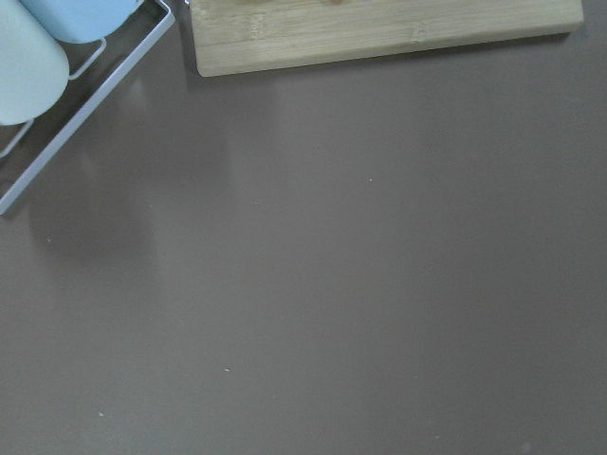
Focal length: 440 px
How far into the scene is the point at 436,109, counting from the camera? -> 38.3 cm.
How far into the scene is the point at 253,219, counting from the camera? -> 37.6 cm.
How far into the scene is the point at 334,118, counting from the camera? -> 38.0 cm.
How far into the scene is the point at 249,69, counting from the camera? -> 37.0 cm.
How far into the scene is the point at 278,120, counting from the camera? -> 37.9 cm.
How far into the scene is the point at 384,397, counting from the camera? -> 37.6 cm.
